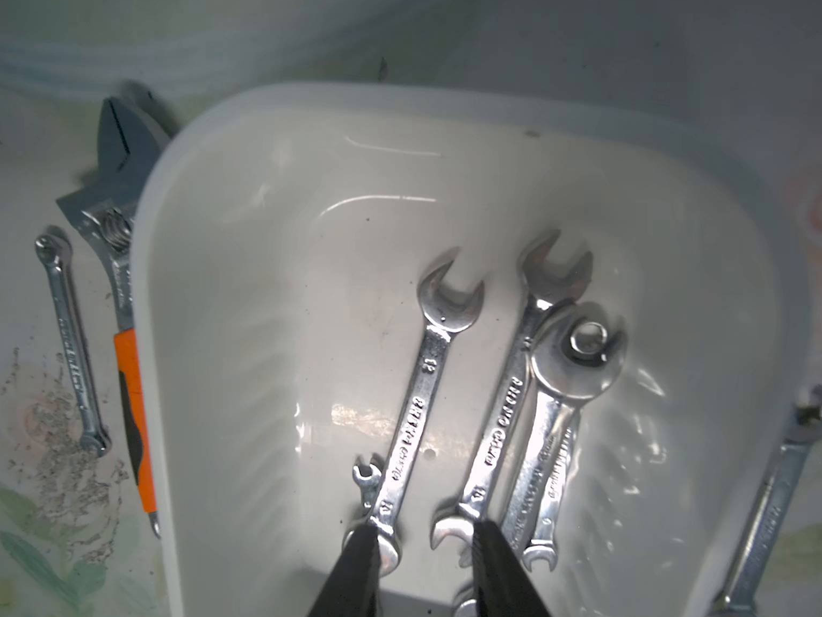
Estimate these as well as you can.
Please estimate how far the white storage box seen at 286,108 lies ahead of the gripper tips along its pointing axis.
The along-axis distance from the fingertips to the white storage box seen at 286,108 works out to 0.033 m.
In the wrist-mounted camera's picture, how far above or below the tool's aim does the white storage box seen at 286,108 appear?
Seen from the wrist camera, the white storage box seen at 286,108 sits off the gripper axis vertically, at 0.092 m up.
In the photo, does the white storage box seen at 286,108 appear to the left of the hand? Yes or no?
Yes
